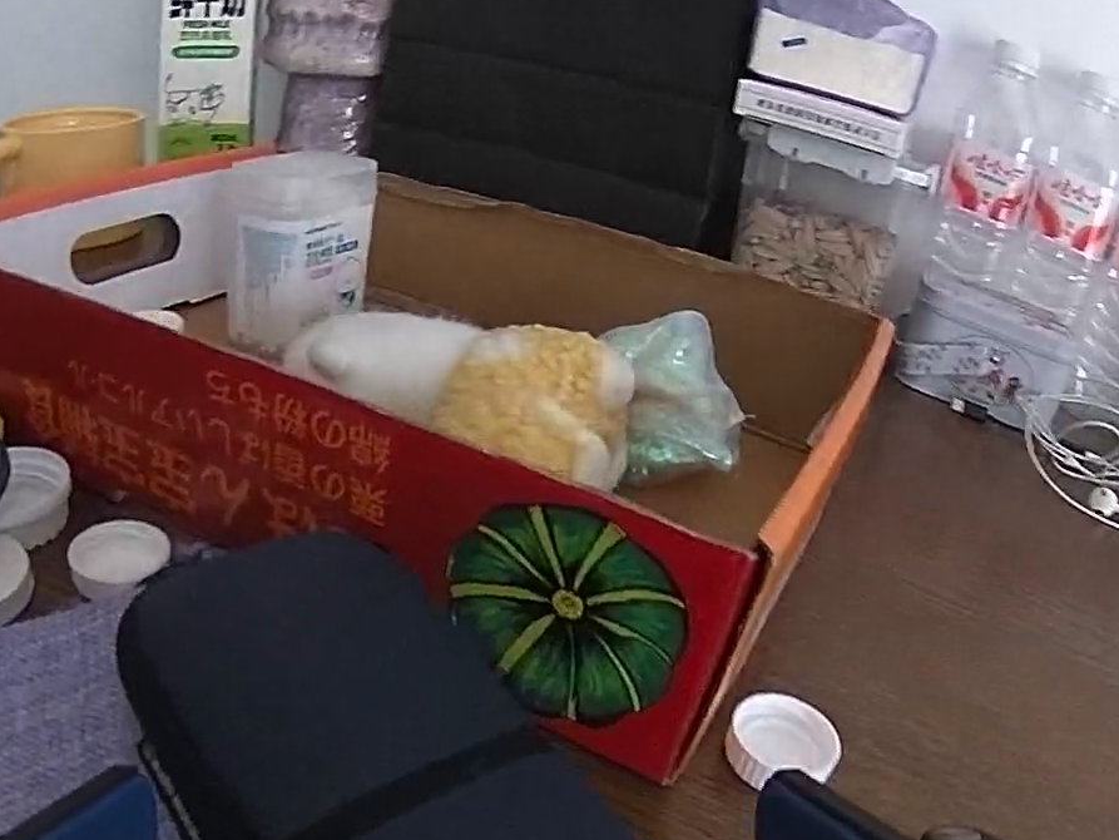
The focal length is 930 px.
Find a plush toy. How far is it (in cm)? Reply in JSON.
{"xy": [545, 400], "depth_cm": 27.0}
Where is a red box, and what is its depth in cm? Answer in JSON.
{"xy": [622, 614], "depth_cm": 20.3}
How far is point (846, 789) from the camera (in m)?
0.230
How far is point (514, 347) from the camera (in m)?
0.292
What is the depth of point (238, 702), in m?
0.168
